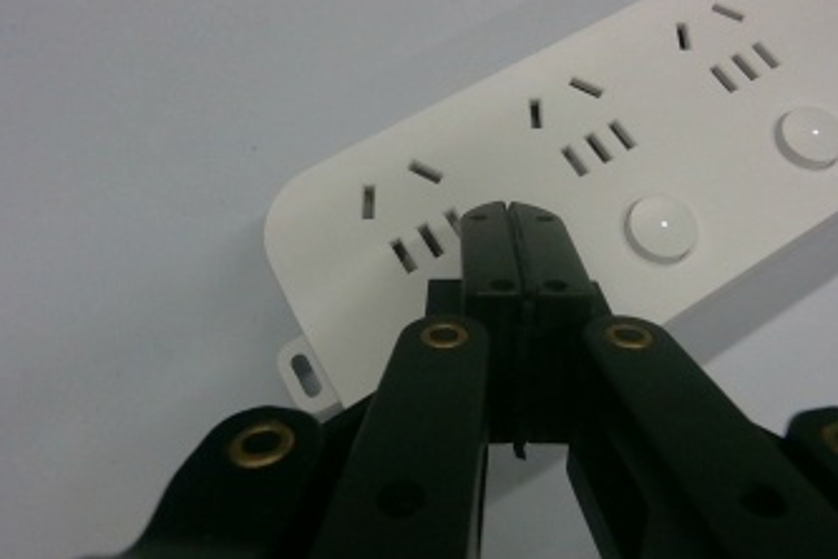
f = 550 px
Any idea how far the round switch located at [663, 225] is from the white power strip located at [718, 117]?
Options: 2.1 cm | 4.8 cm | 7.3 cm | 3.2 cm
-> 3.2 cm
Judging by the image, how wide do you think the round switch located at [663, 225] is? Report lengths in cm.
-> 1.4 cm
